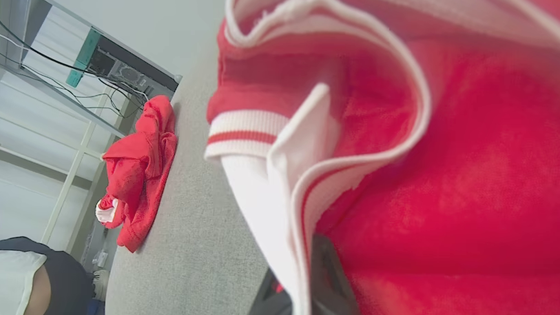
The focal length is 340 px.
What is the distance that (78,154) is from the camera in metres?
2.026

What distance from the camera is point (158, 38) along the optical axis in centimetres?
101.4

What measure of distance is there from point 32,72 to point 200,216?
56.99 inches

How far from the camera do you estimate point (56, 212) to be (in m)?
1.986

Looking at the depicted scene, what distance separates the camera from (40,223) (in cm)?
194.6

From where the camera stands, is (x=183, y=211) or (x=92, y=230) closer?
(x=183, y=211)

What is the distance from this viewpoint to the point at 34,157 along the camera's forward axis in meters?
1.924

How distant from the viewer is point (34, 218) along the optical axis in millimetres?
1930

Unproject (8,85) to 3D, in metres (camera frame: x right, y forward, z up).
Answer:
(-1.405, 1.843, 0.373)

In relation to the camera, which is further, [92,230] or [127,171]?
[92,230]

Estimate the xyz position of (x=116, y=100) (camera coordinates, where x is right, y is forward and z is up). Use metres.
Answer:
(-0.863, 1.882, 0.295)

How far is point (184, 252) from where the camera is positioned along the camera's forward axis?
0.296m

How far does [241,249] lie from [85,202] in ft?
7.091

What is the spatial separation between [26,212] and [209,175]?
6.930ft

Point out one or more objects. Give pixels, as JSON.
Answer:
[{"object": "red cloth", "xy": [515, 204]}]

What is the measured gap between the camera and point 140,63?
1.365 m

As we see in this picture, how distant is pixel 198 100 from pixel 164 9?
59.4cm

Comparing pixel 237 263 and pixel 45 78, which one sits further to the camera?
pixel 45 78
